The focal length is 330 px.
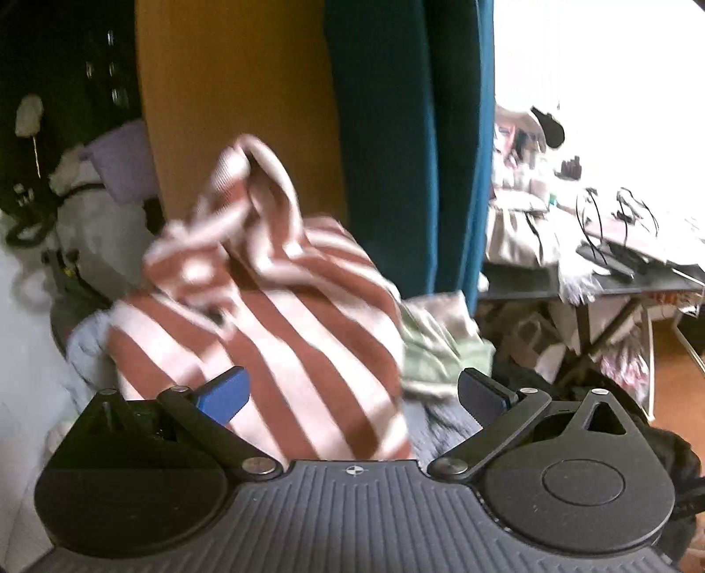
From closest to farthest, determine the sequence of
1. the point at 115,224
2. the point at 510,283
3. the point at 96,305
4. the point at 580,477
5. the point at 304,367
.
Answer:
the point at 580,477, the point at 304,367, the point at 510,283, the point at 96,305, the point at 115,224

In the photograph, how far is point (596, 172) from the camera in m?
0.838

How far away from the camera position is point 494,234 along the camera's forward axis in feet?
1.871

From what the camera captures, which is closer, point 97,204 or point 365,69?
point 365,69

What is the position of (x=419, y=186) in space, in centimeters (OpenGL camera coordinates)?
(6.6, 10.5, -31.6)

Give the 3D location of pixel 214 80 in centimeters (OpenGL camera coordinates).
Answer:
(-17.0, 25.4, -31.2)

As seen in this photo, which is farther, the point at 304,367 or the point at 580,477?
the point at 304,367

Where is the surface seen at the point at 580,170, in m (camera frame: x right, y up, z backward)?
(0.693, 0.366, -0.783)

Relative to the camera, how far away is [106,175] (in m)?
0.592

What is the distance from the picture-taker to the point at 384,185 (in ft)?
1.069

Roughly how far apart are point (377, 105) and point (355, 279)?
0.178 meters

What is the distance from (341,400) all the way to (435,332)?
124 mm

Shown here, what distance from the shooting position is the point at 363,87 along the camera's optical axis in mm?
261

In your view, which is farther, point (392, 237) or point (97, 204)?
point (97, 204)

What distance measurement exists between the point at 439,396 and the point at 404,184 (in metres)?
0.208

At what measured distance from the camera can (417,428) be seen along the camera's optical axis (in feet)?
0.961

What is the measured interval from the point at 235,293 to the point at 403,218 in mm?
212

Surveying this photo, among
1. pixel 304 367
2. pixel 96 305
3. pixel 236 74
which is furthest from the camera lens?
pixel 96 305

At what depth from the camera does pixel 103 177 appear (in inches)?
23.46

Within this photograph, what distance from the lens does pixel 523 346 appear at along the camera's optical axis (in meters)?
1.014

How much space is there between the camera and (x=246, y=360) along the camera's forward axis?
0.163 meters

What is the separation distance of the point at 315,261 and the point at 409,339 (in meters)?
0.106

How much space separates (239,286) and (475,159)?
242 mm
